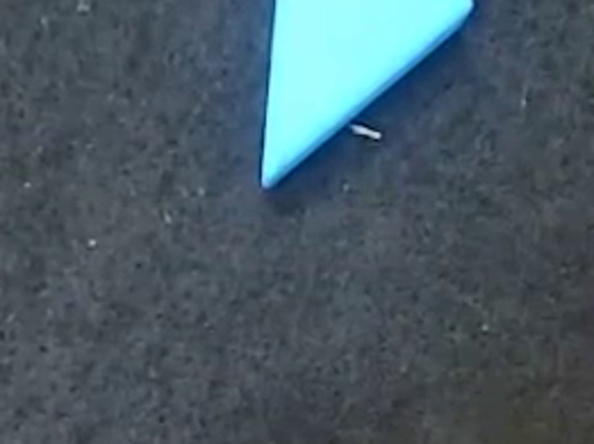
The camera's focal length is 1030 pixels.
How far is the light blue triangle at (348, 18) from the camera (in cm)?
13.2
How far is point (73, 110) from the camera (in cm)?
14.1
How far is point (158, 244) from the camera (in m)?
0.141
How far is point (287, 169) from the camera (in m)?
0.138
